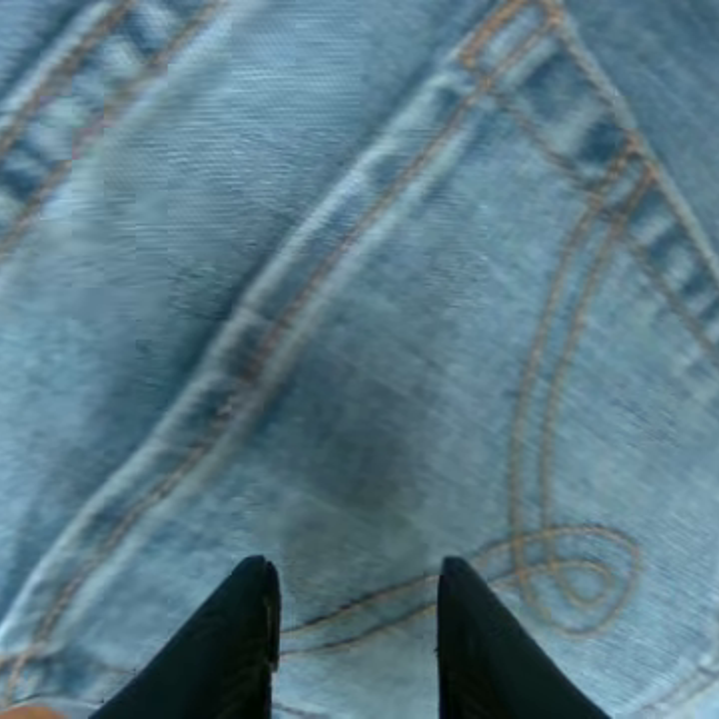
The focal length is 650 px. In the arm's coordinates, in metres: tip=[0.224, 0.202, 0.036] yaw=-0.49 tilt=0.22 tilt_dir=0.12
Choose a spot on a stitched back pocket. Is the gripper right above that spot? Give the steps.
Stitched back pocket: pixel (580, 400)
Spot straight below the gripper: (330, 500)
Offset right in the picture ≈ 0.052 m
Offset up in the picture ≈ 0.013 m
Picture right, in the arm's axes = (cos(yaw), sin(yaw)) = (cos(-0.49), sin(-0.49)) = (0.882, -0.471)
Picture up, in the arm's axes = (-sin(yaw), cos(yaw)) = (0.471, 0.882)
Move = offset right * picture right + offset up * picture up = 0.052 * (0.882, -0.471) + 0.013 * (0.471, 0.882) = (0.052, -0.013) m
New position = tip + move = (0.224, 0.202) + (0.052, -0.013) = (0.276, 0.189) m
Distance to move = sqrt(0.052^2 + (-0.013)^2) = 0.054 m
Lined up (within 0.02 m)? 0.054 >= 0.02, so no
